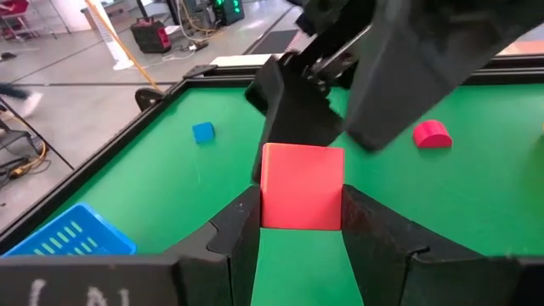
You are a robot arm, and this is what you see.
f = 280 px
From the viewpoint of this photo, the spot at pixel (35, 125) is 271.6cm away.
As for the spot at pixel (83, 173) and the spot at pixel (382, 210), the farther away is the spot at pixel (83, 173).
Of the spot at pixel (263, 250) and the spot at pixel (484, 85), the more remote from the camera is the spot at pixel (484, 85).
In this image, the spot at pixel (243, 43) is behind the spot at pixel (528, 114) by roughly 308.0cm.
